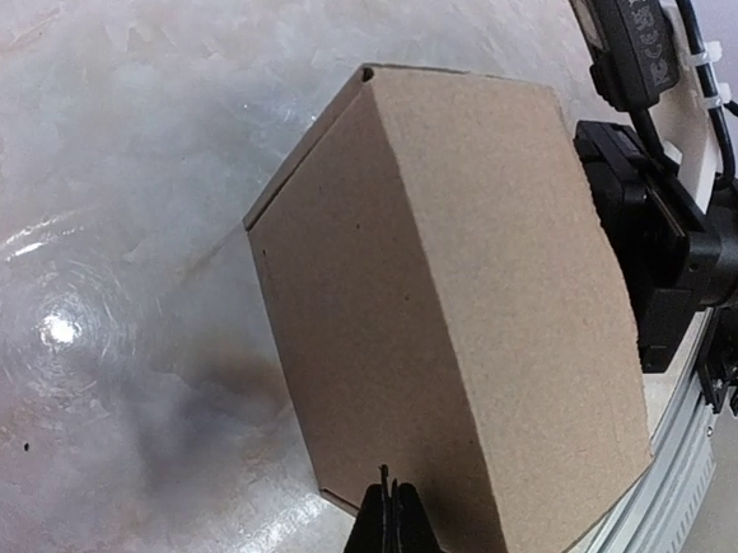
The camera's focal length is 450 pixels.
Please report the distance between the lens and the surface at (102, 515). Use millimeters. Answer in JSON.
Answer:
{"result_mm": 118}
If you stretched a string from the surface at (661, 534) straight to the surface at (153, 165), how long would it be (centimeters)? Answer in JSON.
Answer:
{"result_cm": 40.9}
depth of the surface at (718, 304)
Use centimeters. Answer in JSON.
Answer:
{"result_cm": 14.9}
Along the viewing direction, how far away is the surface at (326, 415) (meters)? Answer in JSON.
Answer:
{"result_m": 0.135}
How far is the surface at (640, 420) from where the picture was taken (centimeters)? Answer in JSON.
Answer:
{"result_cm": 10.2}
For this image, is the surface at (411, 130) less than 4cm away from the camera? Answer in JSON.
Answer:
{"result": false}
